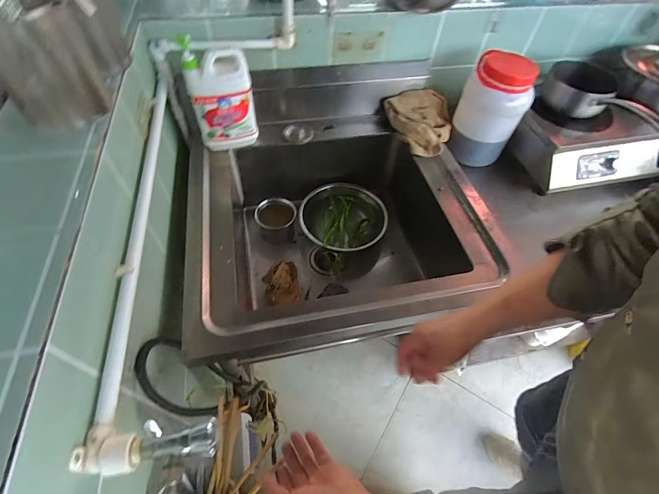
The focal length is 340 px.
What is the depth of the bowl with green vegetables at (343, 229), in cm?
108.7
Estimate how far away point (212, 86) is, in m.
0.792
